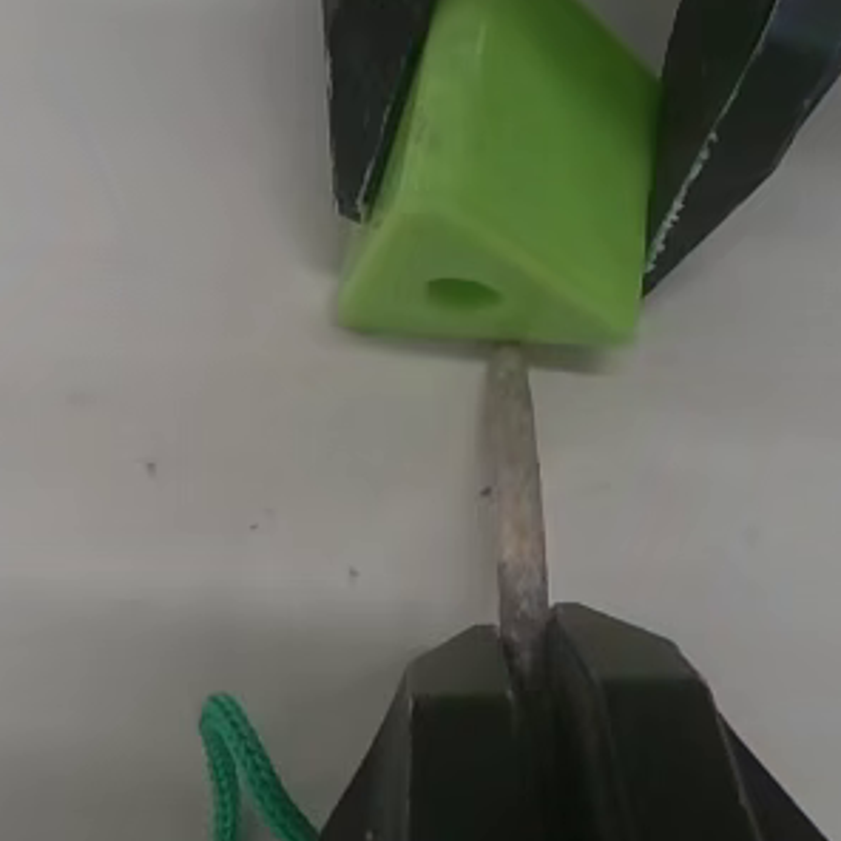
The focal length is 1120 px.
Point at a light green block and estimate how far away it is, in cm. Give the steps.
Pixel: (501, 234)
Endpoints: (477, 336), (586, 10)
Size in the image = sqrt((586 - 477)^2 + (336 - 10)^2) = 344 px
Physical size ≈ 3.2 cm
Distance = focal length * physical size / size in the image = 1120 * 3.2 / 344 = 10.4 cm
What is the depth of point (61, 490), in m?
0.112
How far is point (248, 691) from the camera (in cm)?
10.7
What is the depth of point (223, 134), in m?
0.126
